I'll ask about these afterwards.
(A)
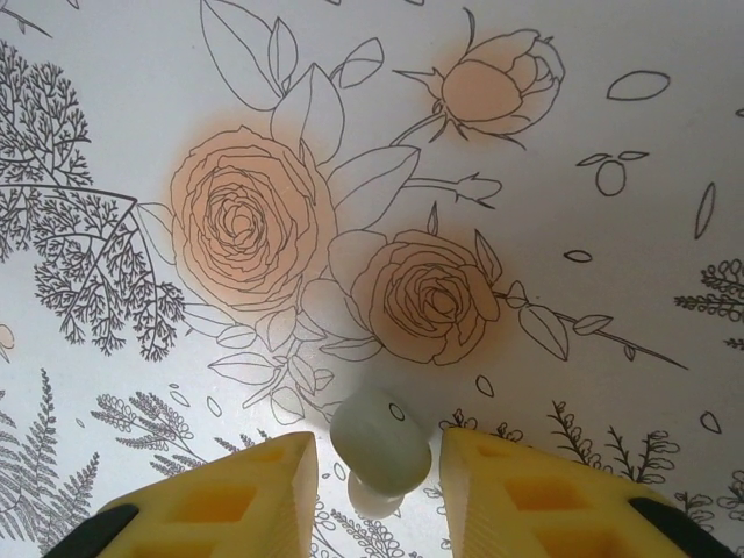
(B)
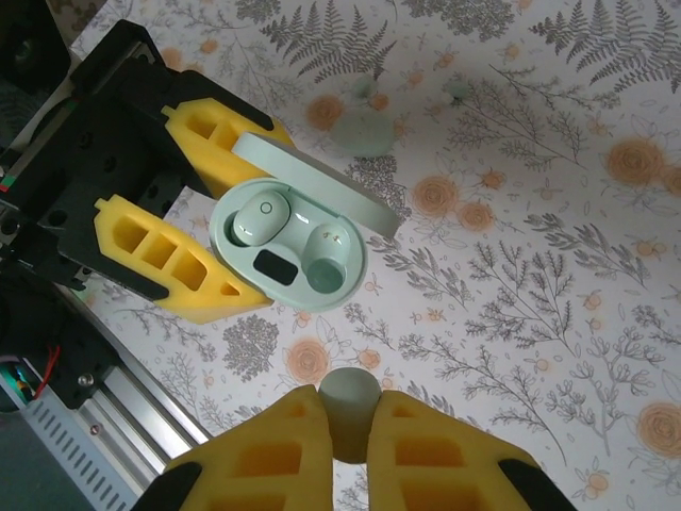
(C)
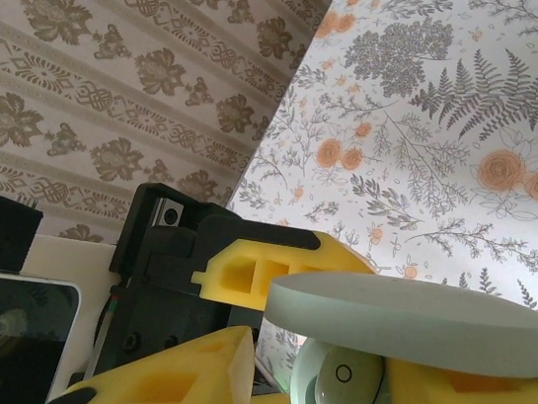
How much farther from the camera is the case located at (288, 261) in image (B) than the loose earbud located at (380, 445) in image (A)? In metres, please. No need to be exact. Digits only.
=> 0.06
